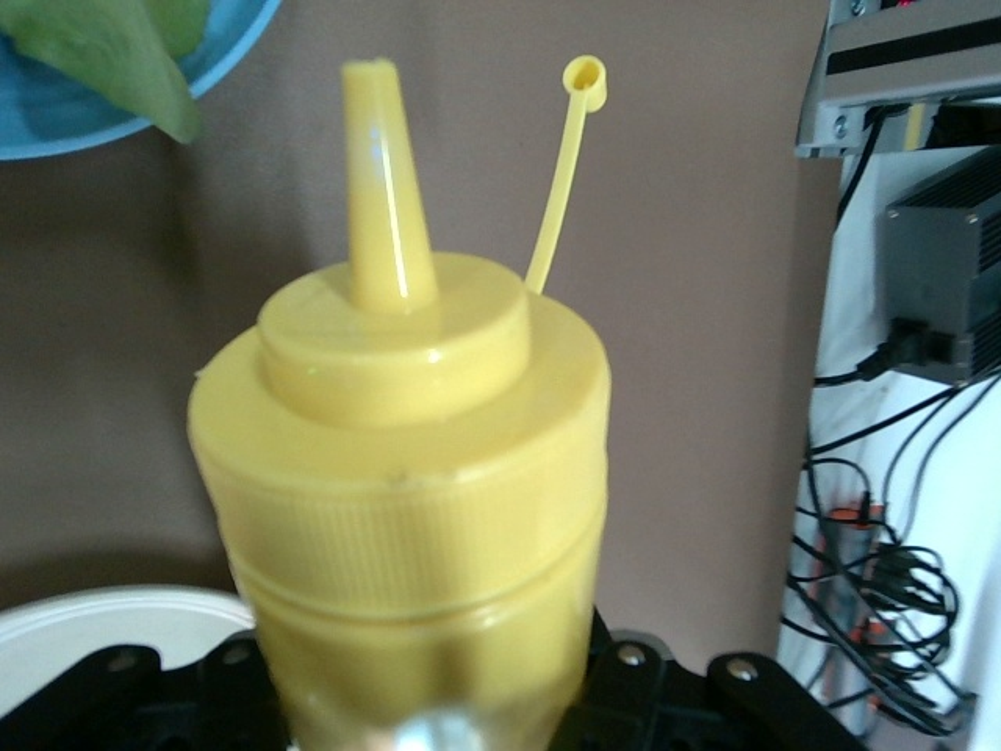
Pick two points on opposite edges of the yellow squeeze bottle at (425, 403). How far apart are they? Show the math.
True size: about 5.1 cm
Opposite edges: (191, 403), (607, 403)
Size in pixels = 607 - 191 = 416 px
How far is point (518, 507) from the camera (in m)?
0.068
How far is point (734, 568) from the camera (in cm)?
42.4
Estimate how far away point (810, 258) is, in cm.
37.3
